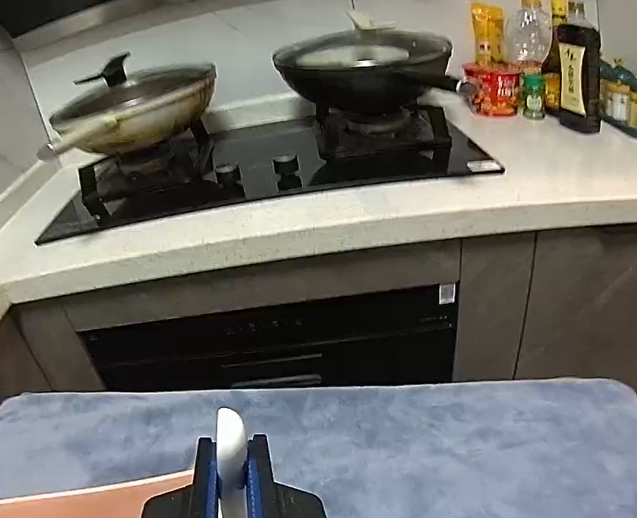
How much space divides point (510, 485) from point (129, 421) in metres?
0.354

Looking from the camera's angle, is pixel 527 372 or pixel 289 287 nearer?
pixel 289 287

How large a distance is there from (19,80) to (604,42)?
1.472 meters

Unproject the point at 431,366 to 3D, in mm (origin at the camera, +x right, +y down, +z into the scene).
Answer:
(190, 171, 780)

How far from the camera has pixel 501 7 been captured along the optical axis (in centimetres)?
102.1

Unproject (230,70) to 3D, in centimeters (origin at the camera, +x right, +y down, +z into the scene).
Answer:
(-18.8, -44.3, 107.3)

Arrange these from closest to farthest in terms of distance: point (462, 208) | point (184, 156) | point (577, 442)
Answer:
point (577, 442)
point (462, 208)
point (184, 156)

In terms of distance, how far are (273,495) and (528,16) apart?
3.914 ft

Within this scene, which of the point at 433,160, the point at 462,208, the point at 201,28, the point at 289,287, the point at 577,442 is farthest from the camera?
the point at 201,28

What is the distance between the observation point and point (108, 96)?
0.772m

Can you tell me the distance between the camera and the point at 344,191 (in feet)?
2.326

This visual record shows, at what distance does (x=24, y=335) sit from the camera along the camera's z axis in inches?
26.78

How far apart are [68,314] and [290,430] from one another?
45.5 centimetres

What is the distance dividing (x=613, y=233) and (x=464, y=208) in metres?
0.274

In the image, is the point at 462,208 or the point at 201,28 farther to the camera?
the point at 201,28

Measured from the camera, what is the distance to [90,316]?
681 millimetres

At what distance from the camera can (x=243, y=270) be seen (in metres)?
0.663

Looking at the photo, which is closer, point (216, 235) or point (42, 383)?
point (216, 235)

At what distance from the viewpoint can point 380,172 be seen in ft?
2.461

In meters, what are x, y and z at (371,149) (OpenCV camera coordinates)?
(0.093, -0.188, 0.825)

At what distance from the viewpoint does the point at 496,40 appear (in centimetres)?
103.2

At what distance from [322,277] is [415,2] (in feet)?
2.456

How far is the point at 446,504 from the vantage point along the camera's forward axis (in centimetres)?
31.7
